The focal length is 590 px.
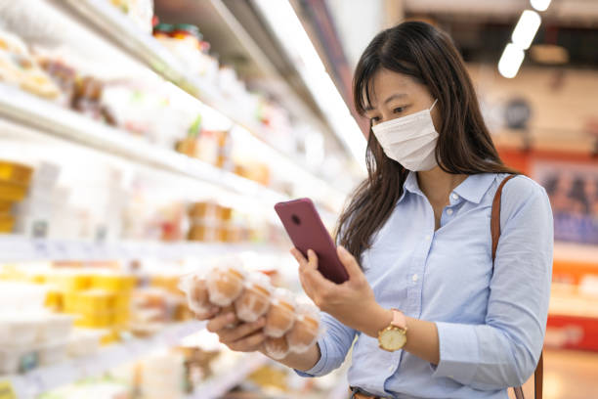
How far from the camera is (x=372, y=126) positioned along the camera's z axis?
4.87 feet

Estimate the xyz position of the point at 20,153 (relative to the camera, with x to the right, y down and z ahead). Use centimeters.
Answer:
(-98, -16, 207)

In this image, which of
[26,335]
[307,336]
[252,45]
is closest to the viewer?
[307,336]

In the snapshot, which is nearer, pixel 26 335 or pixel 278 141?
pixel 26 335

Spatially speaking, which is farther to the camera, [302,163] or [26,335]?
[302,163]

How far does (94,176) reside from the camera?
2336 mm

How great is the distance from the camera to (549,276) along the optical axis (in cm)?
121

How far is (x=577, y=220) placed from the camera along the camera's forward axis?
10.6m

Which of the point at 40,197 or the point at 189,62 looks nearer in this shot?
the point at 40,197

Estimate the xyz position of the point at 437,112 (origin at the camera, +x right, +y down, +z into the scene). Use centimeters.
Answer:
(33, -20, 140)

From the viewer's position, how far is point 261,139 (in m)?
3.25

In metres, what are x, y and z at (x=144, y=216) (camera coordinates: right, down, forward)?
(-0.63, 0.07, 2.42)

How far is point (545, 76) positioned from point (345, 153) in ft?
21.8

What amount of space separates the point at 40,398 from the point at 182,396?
0.70m

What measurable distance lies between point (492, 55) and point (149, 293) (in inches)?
375

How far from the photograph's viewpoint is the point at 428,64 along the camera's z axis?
136cm

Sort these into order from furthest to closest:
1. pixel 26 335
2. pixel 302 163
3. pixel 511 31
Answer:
pixel 511 31
pixel 302 163
pixel 26 335

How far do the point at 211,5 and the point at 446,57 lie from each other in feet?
5.76

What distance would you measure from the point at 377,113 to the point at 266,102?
258 centimetres

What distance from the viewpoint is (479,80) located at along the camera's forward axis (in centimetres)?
1110

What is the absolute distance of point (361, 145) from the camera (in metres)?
5.09

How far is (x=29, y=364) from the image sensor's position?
1.74m

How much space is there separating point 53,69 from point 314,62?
141 cm
